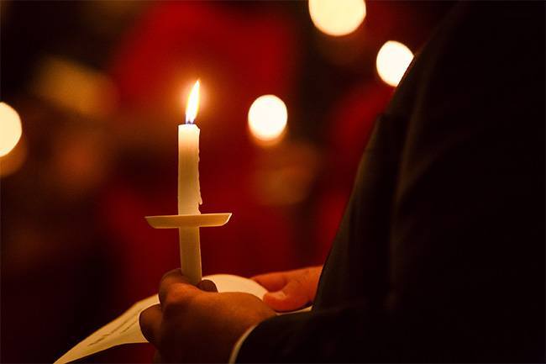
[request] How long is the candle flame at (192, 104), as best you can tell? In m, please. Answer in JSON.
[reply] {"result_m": 0.040}
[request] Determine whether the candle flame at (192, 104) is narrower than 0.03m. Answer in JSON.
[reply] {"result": true}
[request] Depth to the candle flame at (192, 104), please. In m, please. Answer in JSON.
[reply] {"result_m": 0.648}
